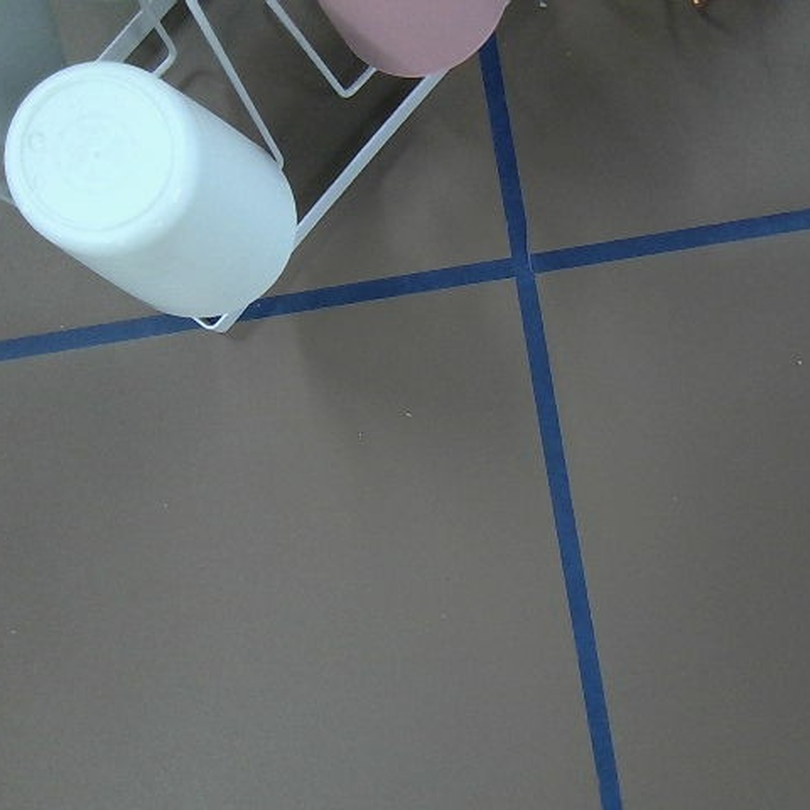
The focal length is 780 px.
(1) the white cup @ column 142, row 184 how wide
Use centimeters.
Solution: Approx. 6 centimeters.
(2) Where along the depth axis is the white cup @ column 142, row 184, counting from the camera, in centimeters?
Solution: Approx. 22 centimeters.
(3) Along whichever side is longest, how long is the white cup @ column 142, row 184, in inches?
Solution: Approx. 4 inches.
